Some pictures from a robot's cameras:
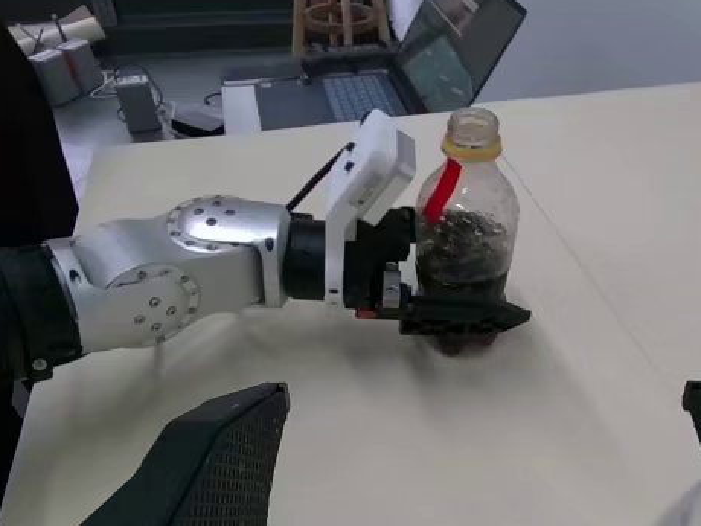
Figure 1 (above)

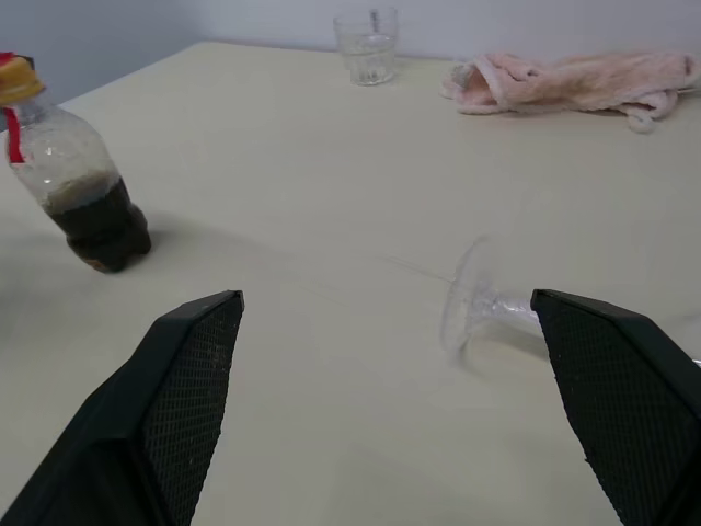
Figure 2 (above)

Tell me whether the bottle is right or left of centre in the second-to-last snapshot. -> right
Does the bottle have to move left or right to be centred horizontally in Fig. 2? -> right
